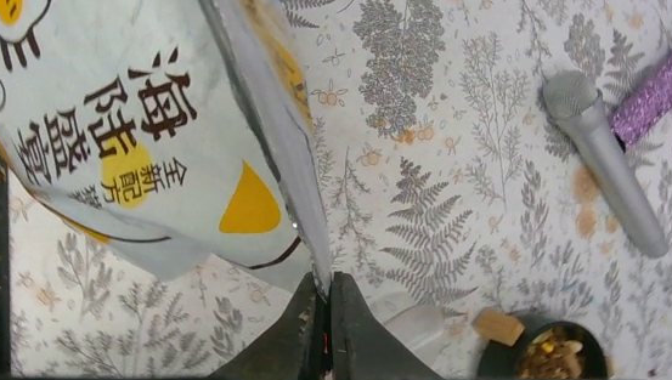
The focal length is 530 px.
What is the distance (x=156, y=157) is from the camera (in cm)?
17.8

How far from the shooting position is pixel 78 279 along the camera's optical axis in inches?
14.04

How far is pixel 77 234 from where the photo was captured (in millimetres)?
357

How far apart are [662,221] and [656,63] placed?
0.18 metres

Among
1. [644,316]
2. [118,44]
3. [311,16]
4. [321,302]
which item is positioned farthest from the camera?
[644,316]

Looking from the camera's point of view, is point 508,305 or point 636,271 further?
point 636,271

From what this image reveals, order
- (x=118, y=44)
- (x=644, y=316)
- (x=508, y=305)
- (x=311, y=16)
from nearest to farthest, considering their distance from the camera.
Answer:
(x=118, y=44)
(x=311, y=16)
(x=508, y=305)
(x=644, y=316)

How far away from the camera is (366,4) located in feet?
1.48

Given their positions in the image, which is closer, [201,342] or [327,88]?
[201,342]

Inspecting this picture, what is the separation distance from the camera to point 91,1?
17.0cm

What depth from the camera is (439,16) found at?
1.573ft

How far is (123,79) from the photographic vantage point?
0.568ft

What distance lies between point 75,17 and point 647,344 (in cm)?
64.8

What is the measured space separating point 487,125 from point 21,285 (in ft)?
1.33

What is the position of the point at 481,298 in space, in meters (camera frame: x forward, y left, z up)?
(0.494, -0.138, -0.103)

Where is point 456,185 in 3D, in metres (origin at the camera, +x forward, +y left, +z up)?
(0.485, -0.110, 0.004)

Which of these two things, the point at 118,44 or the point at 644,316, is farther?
the point at 644,316

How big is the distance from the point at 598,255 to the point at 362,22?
0.35m

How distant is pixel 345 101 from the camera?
44.1 cm

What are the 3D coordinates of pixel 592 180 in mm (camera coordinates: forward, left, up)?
(554, -270, 10)

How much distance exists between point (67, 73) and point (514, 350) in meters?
0.41

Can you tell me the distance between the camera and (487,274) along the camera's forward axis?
0.50 metres

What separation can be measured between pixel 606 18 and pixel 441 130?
245 millimetres
